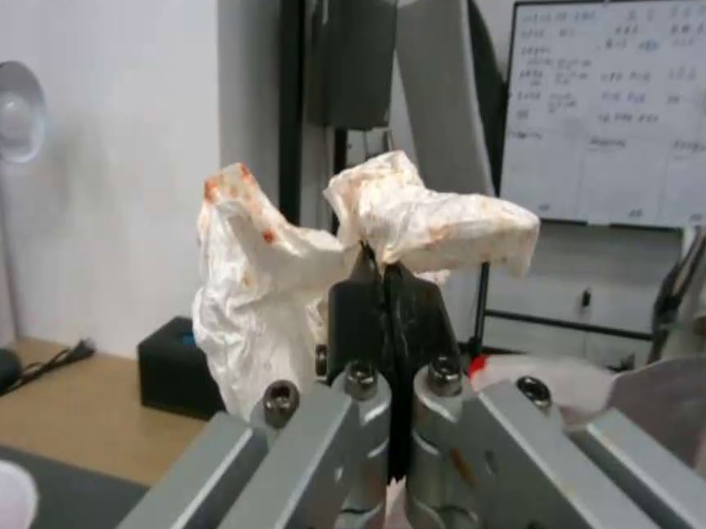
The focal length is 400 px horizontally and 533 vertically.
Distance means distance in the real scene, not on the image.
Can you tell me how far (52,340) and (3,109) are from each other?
448mm

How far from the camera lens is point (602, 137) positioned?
249.9cm

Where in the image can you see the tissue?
(292,265)

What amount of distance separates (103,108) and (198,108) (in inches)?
8.09

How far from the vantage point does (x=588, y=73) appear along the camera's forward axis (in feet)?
7.951

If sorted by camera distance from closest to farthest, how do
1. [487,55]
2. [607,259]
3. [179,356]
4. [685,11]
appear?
[179,356], [487,55], [685,11], [607,259]

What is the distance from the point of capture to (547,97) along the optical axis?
249.1cm

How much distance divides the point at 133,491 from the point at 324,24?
2.442ft

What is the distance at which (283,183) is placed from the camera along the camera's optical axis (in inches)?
33.60

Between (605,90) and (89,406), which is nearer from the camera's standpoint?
(89,406)

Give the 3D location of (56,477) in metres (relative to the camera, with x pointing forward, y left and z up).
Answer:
(0.559, 0.434, -0.235)

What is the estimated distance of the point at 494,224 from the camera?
141 mm

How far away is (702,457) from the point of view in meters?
0.329

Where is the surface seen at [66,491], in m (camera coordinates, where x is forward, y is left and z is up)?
(0.541, 0.407, -0.242)

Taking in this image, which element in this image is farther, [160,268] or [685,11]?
[685,11]

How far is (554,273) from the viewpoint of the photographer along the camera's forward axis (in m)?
2.818

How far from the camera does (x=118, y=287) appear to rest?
83.2cm

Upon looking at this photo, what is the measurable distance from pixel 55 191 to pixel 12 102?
22.7cm
